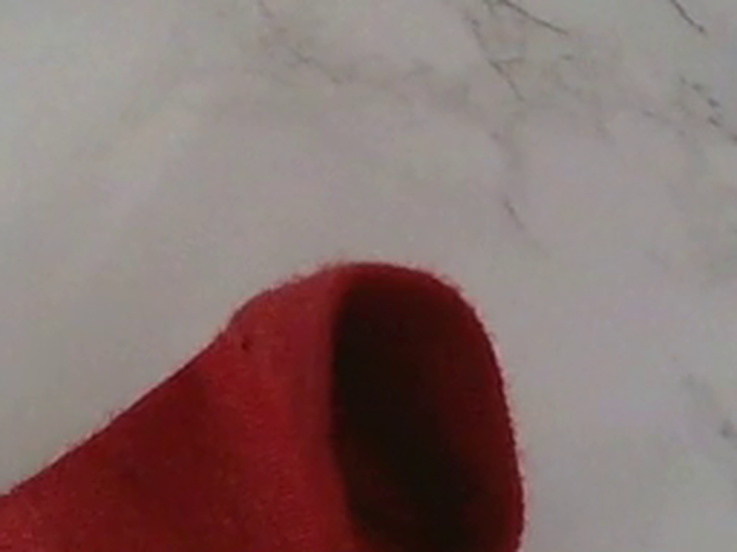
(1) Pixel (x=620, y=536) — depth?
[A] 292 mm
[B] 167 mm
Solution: B
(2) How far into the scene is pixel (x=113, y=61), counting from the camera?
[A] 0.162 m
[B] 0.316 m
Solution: A
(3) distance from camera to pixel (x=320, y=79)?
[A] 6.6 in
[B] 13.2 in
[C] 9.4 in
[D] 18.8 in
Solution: A
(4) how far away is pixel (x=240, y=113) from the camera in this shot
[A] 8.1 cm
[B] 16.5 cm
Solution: B
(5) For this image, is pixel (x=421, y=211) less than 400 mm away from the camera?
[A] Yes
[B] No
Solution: A
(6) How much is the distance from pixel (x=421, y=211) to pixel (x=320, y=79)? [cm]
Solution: 2.5 cm
